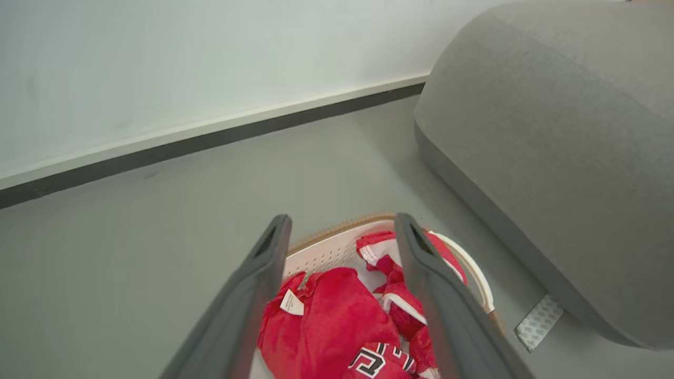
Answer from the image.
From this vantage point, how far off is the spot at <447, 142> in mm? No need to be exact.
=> Roughly 483 millimetres from the viewpoint.
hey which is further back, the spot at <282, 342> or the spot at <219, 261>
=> It would be the spot at <219, 261>.
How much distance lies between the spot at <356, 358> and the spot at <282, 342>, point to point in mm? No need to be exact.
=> I get 88 millimetres.
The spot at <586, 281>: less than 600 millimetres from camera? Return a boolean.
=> True
